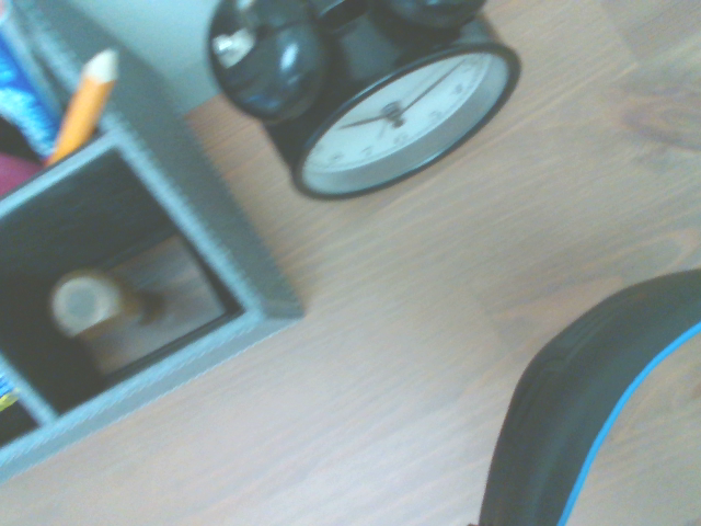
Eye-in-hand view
1. Where in the image do you see a small cylinder, and how far from the camera (in cm)? It may not be in the frame, in which case answer n/a.
(82, 304), 26 cm
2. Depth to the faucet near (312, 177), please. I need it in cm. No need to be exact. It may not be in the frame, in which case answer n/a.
n/a
3. What's the depth to the spot at (126, 341), in cm? No need to be exact.
~31 cm
